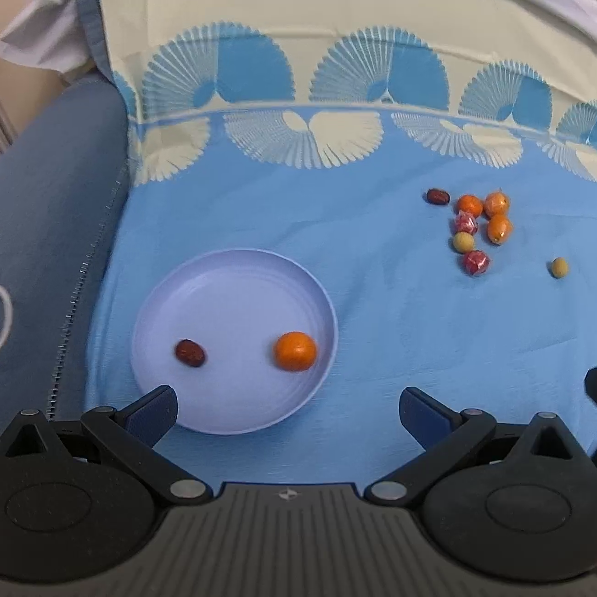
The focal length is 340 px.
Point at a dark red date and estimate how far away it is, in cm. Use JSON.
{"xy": [189, 352], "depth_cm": 30.8}
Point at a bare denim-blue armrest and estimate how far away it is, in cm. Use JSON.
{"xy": [38, 220], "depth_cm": 27.9}
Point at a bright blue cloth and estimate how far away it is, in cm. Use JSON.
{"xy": [415, 330], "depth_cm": 33.4}
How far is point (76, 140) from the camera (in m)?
0.357
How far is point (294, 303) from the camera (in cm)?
34.9
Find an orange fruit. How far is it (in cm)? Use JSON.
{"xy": [295, 351], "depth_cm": 29.4}
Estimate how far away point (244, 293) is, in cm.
35.8
